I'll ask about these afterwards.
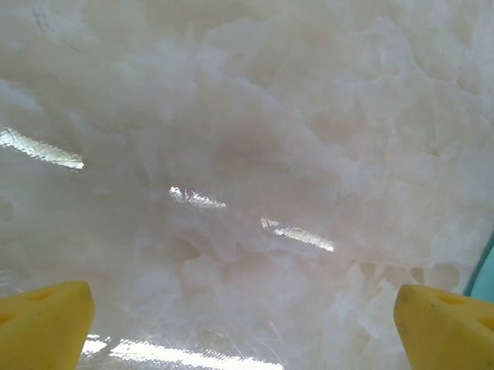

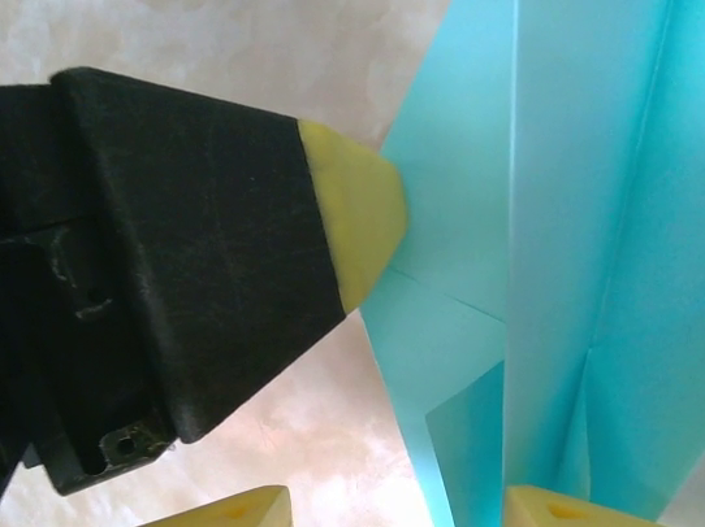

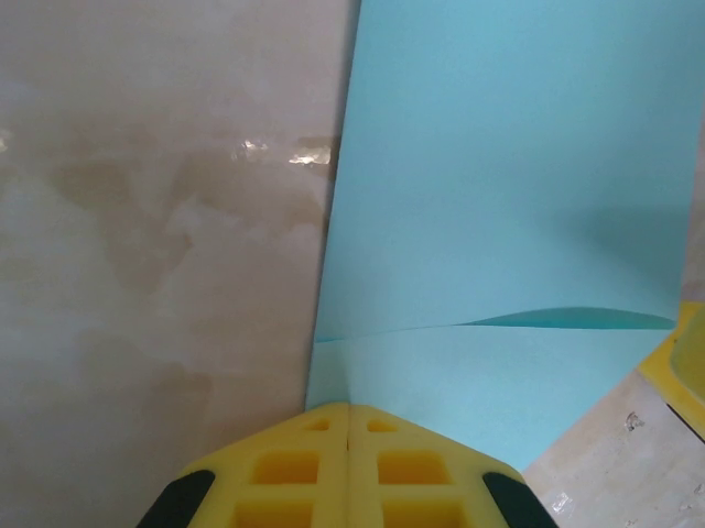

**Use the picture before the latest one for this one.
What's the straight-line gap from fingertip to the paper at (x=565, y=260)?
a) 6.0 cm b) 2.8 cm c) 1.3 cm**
a

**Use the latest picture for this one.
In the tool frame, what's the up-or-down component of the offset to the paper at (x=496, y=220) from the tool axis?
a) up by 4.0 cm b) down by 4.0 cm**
a

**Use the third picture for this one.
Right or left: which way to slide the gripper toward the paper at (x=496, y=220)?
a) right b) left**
a

